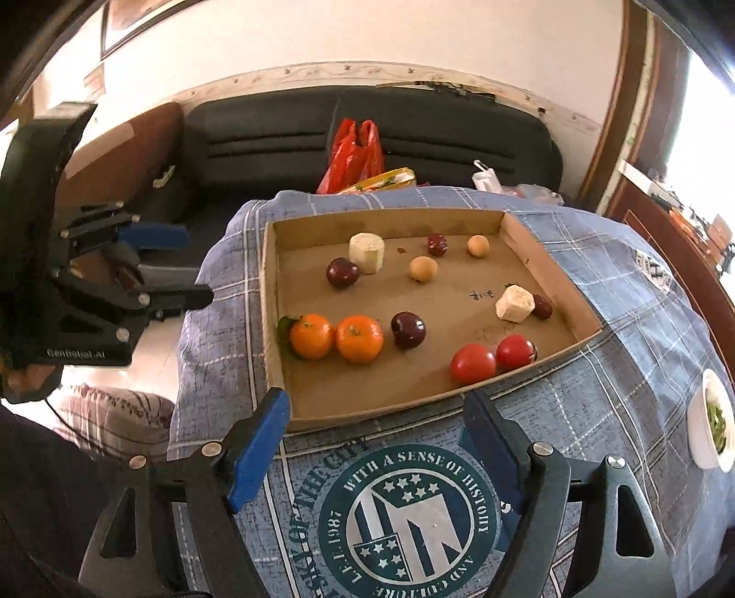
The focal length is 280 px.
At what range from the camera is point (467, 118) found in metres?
0.91

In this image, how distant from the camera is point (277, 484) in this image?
0.15 meters

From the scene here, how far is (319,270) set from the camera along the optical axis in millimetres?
279

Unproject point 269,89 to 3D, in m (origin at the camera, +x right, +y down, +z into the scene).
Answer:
(-0.503, -1.088, 0.960)

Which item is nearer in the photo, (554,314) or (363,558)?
(363,558)

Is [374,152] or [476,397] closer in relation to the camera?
[476,397]

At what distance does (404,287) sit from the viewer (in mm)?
271

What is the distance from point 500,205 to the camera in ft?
1.29

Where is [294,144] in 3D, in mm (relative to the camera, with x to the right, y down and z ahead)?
(-339, -726, 999)

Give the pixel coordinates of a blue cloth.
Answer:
(620,414)

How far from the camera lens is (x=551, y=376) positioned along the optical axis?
221mm

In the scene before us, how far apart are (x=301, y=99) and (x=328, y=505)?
1.32 meters

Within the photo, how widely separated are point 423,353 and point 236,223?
259 mm

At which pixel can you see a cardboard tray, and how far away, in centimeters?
[551,272], 27.7 centimeters

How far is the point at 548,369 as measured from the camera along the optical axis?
0.23m

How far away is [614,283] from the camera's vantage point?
323 millimetres

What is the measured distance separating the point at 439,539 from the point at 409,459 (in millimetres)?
63

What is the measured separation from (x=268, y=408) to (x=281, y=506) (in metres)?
0.10

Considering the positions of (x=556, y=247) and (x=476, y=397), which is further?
(x=556, y=247)
